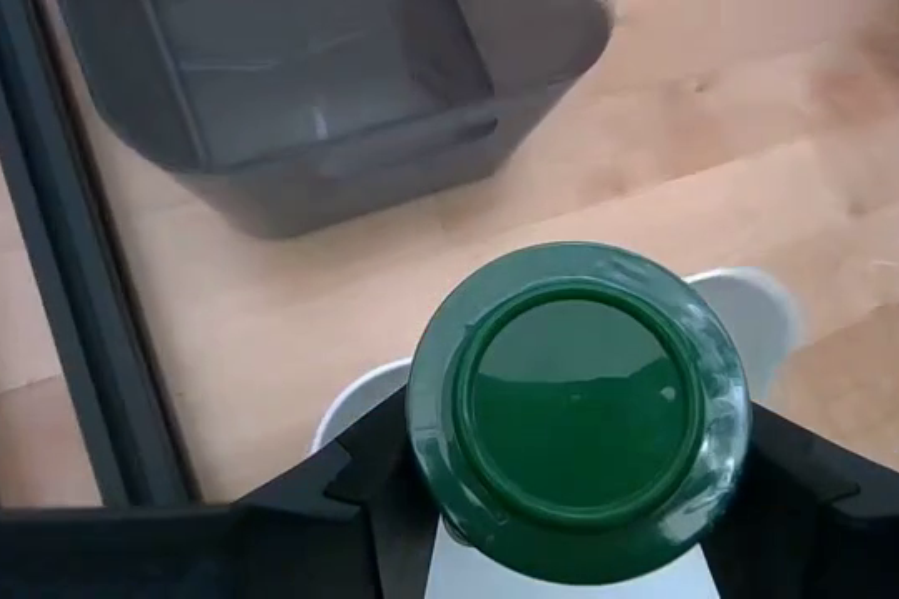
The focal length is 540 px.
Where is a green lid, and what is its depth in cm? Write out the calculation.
Position in the image: (578, 408)
Edge pixels: (423, 475), (736, 349)
Size in pixels = sqrt((736 - 423)^2 + (475 - 349)^2) = 337 px
True size ≈ 4.5 cm
Depth = focal length * true size / size in pixels = 540 * 4.5 / 337 = 7.2 cm
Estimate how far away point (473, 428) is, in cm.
7.0
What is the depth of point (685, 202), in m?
0.246
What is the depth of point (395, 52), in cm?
22.7
